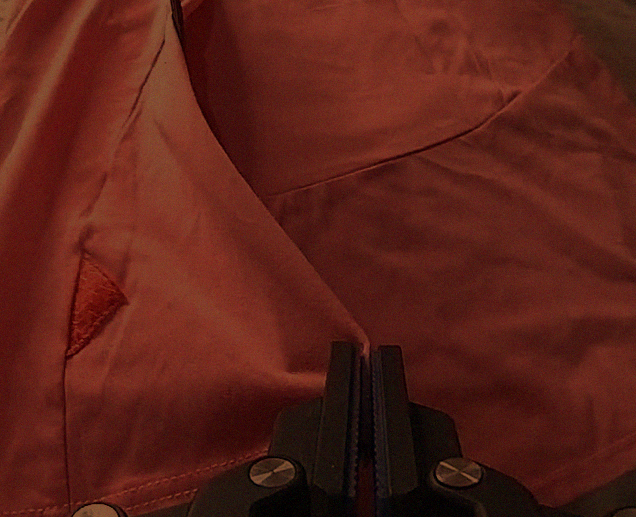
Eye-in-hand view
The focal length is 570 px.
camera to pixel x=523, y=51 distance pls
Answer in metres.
0.270 m from the camera.
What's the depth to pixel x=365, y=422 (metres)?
The depth is 0.110 m.
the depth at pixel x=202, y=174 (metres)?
I'd say 0.171 m.
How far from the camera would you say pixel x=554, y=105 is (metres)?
Pixel x=554, y=105 sits about 0.249 m away.
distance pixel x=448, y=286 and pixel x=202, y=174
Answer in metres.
Approximately 0.088 m.
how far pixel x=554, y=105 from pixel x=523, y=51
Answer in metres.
I'd say 0.041 m.
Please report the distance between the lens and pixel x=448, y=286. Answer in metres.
0.185 m, roughly.
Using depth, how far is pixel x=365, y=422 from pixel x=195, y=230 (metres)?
The distance is about 0.083 m.
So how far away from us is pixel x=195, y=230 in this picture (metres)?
The depth is 0.166 m.
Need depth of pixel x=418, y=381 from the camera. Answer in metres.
Approximately 0.165 m.
